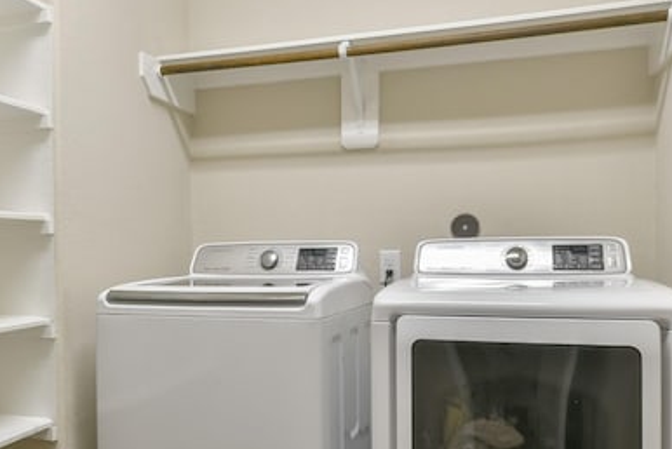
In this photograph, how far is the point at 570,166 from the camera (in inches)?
89.7

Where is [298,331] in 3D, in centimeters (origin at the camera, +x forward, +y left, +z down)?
(152, 9, 27)

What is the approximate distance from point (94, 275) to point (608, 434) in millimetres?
1427

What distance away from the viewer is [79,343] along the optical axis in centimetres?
175

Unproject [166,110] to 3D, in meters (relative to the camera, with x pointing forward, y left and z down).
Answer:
(2.35, 0.65, -0.44)

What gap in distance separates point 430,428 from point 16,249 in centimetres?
125

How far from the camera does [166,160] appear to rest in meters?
2.34

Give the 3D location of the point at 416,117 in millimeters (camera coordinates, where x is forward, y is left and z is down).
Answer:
(2395, -293, -394)

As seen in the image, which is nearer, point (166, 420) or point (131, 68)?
point (166, 420)

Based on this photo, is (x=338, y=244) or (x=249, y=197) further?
(x=249, y=197)

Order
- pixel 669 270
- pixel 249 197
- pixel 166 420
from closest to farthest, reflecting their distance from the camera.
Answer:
pixel 166 420 < pixel 669 270 < pixel 249 197

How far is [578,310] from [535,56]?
1.24 meters

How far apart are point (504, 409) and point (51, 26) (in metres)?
1.56

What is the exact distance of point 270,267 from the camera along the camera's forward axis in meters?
2.09

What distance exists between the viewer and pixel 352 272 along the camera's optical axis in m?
2.05

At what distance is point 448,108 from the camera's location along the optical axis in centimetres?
237

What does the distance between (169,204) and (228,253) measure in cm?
38

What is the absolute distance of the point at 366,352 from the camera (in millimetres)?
1972

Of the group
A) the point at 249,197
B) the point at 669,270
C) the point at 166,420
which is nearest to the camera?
the point at 166,420

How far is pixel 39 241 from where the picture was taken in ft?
5.54

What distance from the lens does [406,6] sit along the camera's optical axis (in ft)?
8.01

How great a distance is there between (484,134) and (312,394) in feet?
4.12
